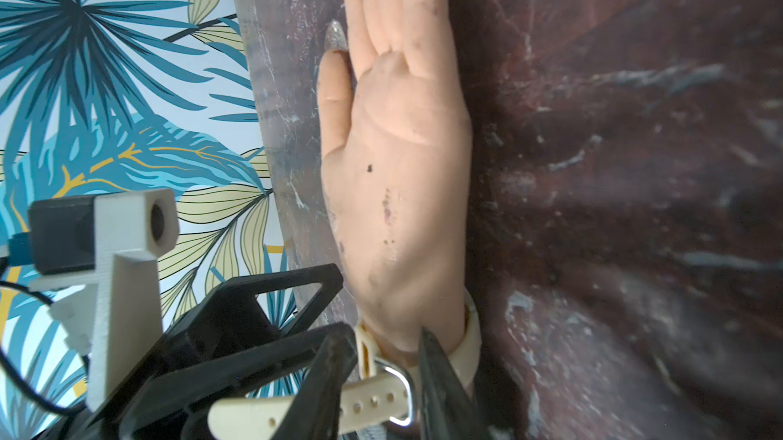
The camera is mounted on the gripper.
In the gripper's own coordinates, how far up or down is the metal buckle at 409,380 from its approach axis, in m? down 0.011 metres
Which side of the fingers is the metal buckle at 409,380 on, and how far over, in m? right 0.010 metres
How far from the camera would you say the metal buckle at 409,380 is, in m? 0.097 metres
